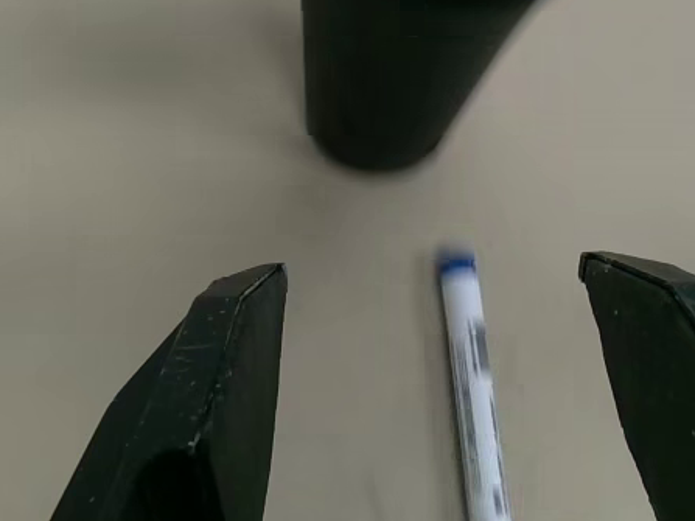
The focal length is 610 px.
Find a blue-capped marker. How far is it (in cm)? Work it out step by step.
Pixel: (473, 406)
Opposite edges: (455, 419), (497, 414)
Apparent size = √((497 − 455)² + (419 − 414)²) = 42 px
Real size ≈ 1.5 cm
Depth = focal length × real size / apparent size = 610 × 1.5 / 42 = 21.8 cm
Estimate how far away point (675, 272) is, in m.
0.09
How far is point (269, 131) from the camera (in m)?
0.26
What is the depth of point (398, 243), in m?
0.25
